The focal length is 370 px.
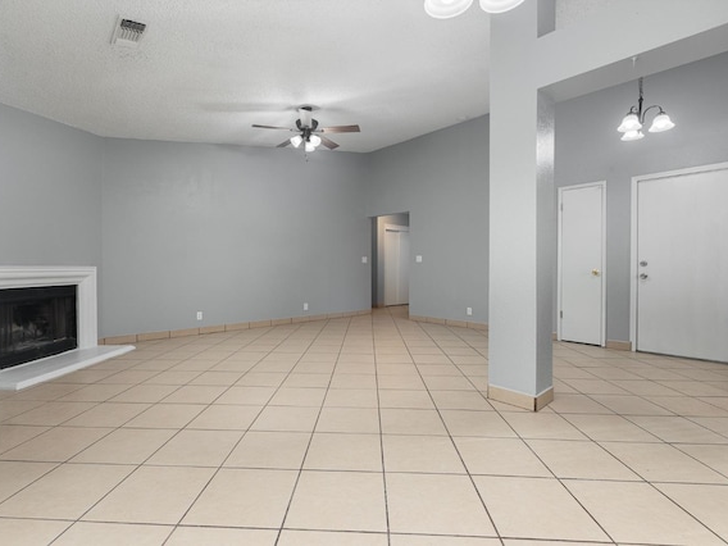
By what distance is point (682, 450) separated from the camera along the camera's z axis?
2.23m

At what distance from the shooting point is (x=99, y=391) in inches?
125

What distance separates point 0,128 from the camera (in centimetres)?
378

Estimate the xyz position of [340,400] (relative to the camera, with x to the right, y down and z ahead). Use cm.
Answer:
(-19, 102, 294)

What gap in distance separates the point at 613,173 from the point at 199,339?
609 centimetres

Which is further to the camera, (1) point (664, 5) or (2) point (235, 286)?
(2) point (235, 286)

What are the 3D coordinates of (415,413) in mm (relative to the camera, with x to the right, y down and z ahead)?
(373, 1024, 2711)

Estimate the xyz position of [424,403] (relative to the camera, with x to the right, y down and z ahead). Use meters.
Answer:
(0.47, 1.02, 2.91)

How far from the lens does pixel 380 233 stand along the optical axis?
9505mm

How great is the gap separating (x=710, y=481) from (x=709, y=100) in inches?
163

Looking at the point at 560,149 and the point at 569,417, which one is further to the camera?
the point at 560,149

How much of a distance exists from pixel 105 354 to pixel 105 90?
3.01 metres

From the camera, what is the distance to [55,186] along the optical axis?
4414 mm

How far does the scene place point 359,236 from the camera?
7.59 m

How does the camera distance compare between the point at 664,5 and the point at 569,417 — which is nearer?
the point at 664,5

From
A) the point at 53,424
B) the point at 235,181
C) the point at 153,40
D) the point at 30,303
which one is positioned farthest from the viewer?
the point at 235,181

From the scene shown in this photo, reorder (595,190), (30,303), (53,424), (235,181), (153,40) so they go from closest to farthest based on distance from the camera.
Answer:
(53,424) → (153,40) → (30,303) → (595,190) → (235,181)

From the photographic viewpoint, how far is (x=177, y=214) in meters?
5.65

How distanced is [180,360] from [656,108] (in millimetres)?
6306

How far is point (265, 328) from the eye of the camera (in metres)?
6.28

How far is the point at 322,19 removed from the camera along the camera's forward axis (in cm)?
295

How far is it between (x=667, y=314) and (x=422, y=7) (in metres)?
4.28

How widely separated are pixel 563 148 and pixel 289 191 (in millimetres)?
4373
